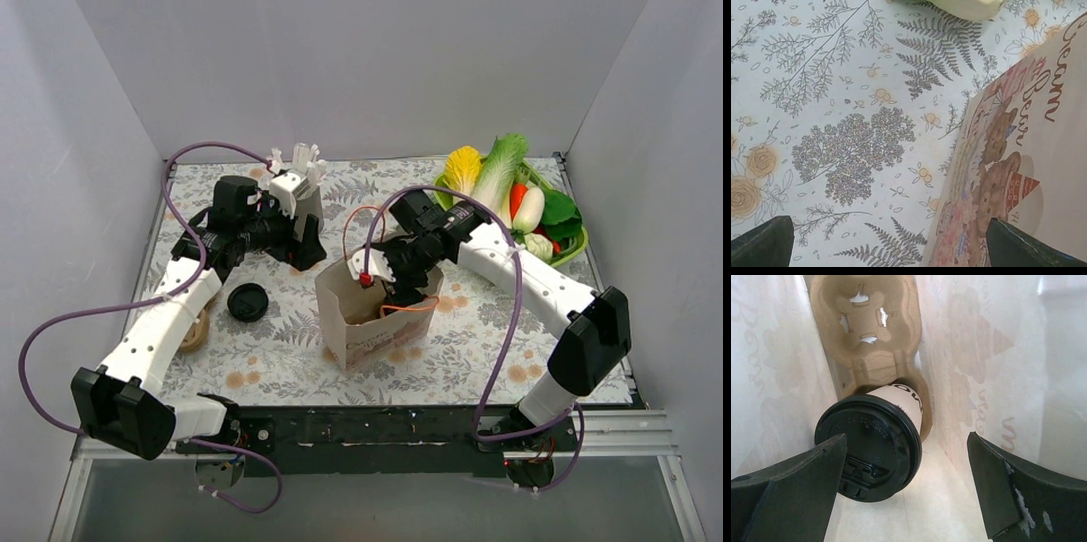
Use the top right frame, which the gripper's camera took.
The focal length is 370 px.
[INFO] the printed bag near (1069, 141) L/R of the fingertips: Right.
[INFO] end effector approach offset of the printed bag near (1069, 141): 5.0 centimeters.
